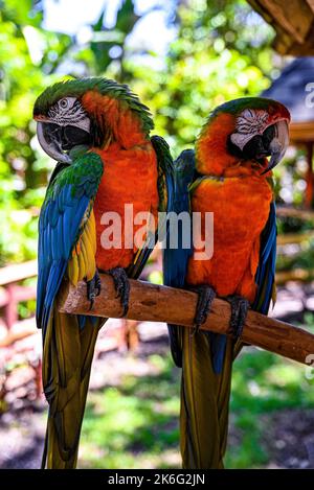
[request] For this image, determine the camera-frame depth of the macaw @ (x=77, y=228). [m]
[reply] About 1.35 meters.
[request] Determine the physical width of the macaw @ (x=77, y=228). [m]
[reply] About 0.20 meters.
